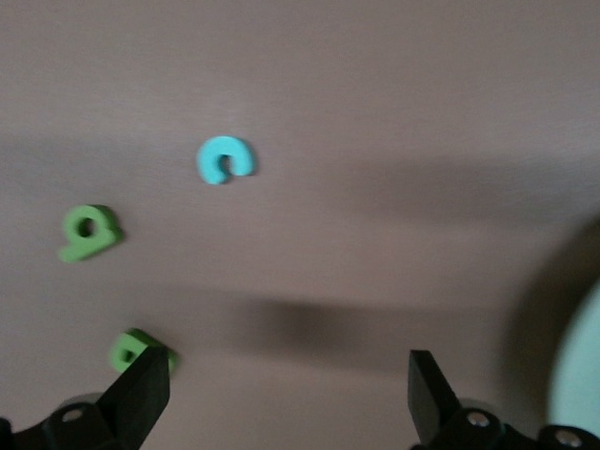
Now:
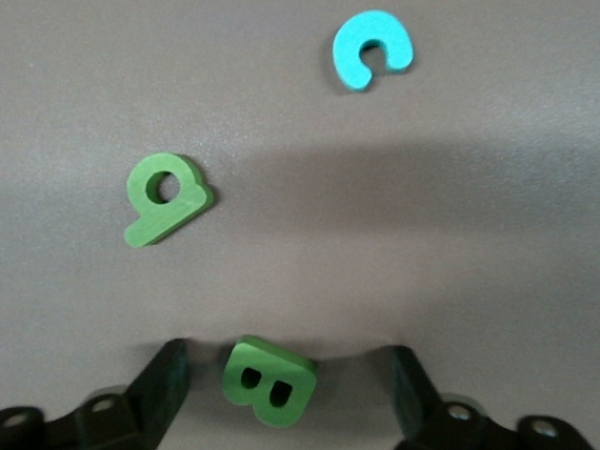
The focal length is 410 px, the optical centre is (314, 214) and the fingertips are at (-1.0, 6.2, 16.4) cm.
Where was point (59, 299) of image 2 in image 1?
[16, 286]
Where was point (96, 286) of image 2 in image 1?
[36, 281]
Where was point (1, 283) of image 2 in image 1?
out of view
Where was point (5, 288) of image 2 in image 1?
out of view
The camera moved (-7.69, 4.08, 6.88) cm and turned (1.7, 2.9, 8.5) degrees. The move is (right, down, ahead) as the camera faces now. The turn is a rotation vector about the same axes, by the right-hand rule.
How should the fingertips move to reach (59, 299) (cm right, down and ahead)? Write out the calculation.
Same point in image 1: (16, 286)
Lens distortion: small
Without the rotation = (16, 286) rotated by (-1.7, -2.9, -8.5) degrees = (-4, 349)
Disparity in x = -4 - 59 = -63 px
Pixels from centre = -4 - 314 = -318 px
Depth = (focal length · move right - pixels from centre · move ahead) / disparity = (410 · (-7.69) - (-318) · 6.88) / (-63) = (-3152.9 - (-2187.84)) / (-63) = -965.06 / (-63) = 15.3 cm
Right of the camera ≈ -9.7 cm
Down from the camera ≈ 3.2 cm
Offset = (right, down, depth) - fingertips = (-9.7, 3.2, 15.3) - (-1.0, 6.2, 16.4) = (-8.7, -3.0, -1.1) cm
If I closed now, would that point be between the fingertips? no
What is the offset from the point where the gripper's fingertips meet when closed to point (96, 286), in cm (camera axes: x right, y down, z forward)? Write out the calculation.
Same point in image 1: (36, 281)
Lens distortion: small
Without the rotation = (36, 281) rotated by (-1.7, -2.9, -8.5) degrees = (17, 340)
Disparity in x = 17 - 96 = -79 px
Pixels from centre = 17 - 314 = -297 px
Depth = (focal length · move right - pixels from centre · move ahead) / disparity = (410 · (-7.69) - (-297) · 6.88) / (-79) = (-3152.9 - (-2043.36)) / (-79) = -1109.54 / (-79) = 14.0 cm
Right of the camera = (x - centre x) · depth / focal length = (96 - 314) · 14.0 / 410 = -7.4 cm
Down from the camera = (y - centre y) · depth / focal length = (286 - 214) · 14.0 / 410 = 2.5 cm
Offset = (right, down, depth) - fingertips = (-7.4, 2.5, 14.0) - (-1.0, 6.2, 16.4) = (-6.4, -3.7, -2.4) cm
If I closed now, would that point be between the fingertips? no
